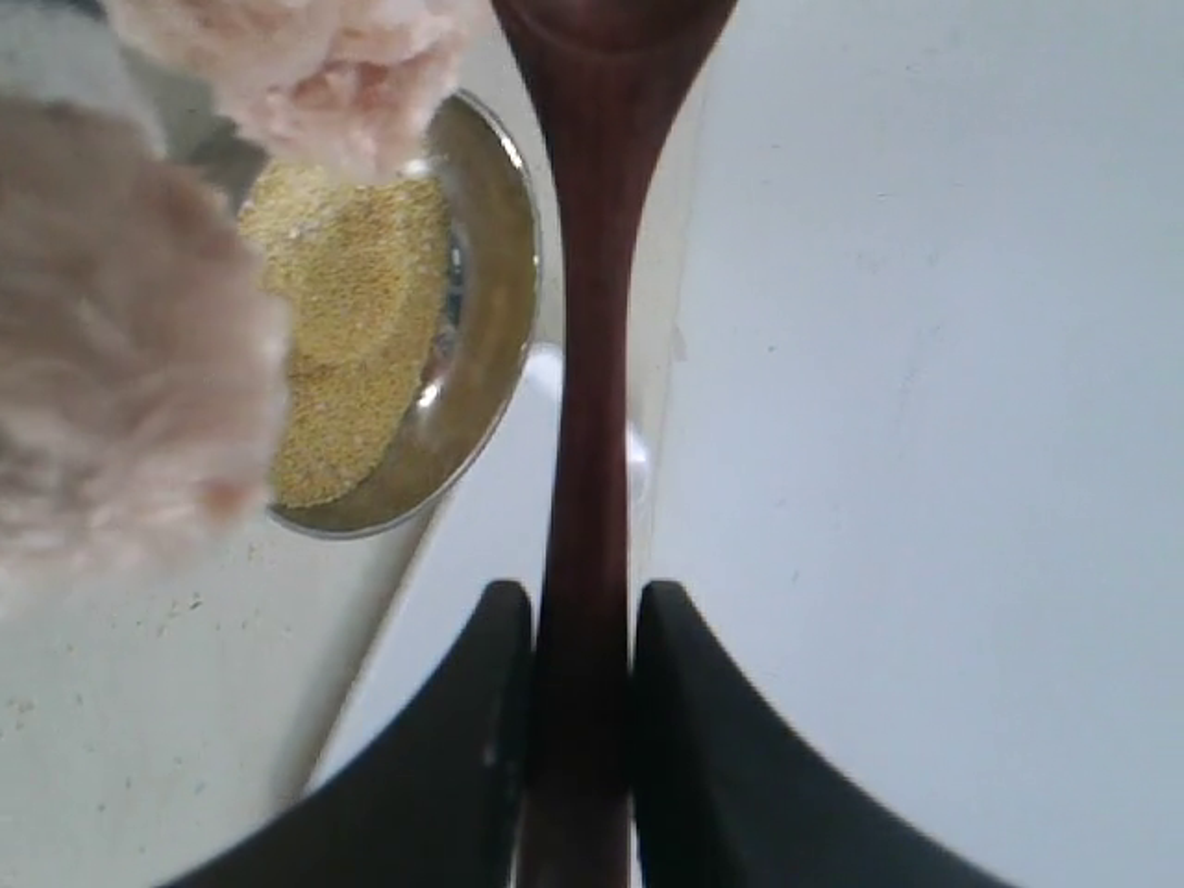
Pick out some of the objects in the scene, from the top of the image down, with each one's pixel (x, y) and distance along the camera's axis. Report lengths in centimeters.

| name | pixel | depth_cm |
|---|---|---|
| pink fluffy object | [354, 89] | 16.4 |
| yellow grain | [361, 272] | 29.1 |
| metal bowl | [489, 308] | 33.0 |
| pink fluffy object | [143, 389] | 8.1 |
| white tray | [494, 524] | 46.6 |

